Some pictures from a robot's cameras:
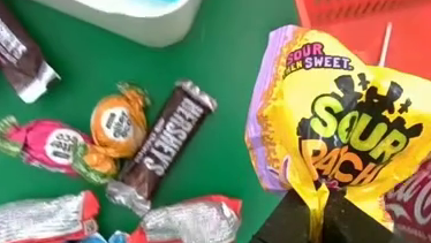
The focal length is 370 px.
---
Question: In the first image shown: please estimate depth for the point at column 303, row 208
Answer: around 0.090 meters

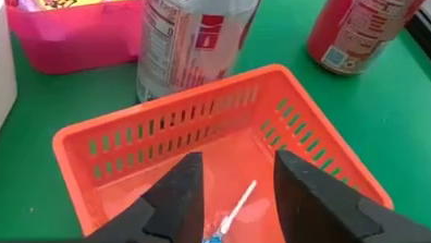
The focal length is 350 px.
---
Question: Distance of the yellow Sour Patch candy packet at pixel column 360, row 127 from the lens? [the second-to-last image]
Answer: around 0.092 meters

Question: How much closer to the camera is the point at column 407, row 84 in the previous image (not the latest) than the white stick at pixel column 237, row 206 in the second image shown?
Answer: 0.141 meters

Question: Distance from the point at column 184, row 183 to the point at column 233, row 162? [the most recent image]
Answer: around 0.168 meters

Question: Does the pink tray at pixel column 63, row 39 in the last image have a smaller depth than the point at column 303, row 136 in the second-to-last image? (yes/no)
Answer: no

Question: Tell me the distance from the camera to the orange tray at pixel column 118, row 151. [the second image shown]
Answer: around 0.205 meters

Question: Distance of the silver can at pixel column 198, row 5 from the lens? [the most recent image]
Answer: around 0.172 meters

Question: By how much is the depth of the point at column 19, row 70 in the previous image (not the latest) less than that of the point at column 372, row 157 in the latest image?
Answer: 0.048 meters

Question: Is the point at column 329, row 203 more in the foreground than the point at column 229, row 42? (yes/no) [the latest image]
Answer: yes

